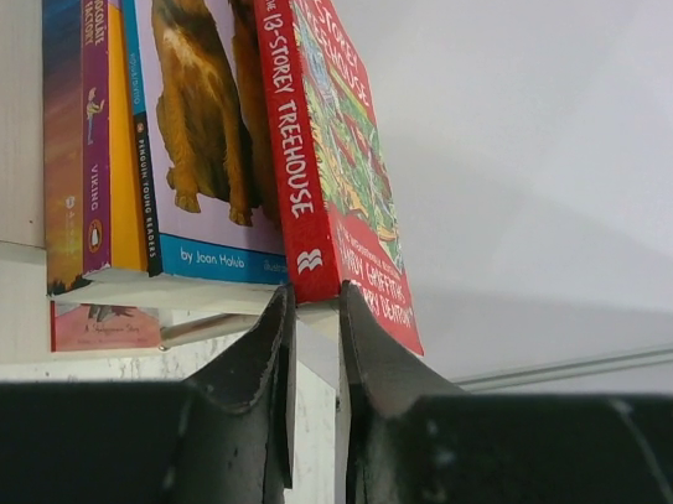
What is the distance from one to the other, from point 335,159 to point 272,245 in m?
0.04

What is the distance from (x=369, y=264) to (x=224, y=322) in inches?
15.18

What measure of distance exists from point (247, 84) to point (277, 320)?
11.9cm

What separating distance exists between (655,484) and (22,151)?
175 mm

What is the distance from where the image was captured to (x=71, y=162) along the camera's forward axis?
14.9 cm

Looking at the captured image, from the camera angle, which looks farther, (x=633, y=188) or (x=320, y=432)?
(x=320, y=432)

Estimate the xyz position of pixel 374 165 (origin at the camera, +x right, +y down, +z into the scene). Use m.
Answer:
(0.020, -0.046, 0.256)

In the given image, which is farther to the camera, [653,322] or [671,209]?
[653,322]

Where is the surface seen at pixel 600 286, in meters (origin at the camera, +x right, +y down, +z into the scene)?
(0.415, 0.054, 0.769)

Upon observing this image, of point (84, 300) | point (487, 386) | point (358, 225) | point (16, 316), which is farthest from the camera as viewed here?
point (487, 386)

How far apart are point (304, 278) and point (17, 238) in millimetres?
87

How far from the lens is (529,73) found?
48.3 centimetres

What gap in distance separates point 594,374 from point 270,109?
979 millimetres

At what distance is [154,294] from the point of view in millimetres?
155

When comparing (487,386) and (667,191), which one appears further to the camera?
(487,386)

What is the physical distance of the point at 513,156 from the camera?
56.7 cm

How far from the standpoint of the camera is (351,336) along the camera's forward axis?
4.01 inches

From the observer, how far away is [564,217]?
64.5cm

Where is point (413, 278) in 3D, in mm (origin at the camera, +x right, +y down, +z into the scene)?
(119, 40, 762)

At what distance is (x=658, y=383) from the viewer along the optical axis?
89.7cm

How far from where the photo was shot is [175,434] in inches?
1.42

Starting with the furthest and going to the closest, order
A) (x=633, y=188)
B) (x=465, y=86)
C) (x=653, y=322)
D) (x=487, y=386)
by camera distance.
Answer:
(x=487, y=386) → (x=653, y=322) → (x=633, y=188) → (x=465, y=86)

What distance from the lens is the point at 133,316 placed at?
1.745 ft
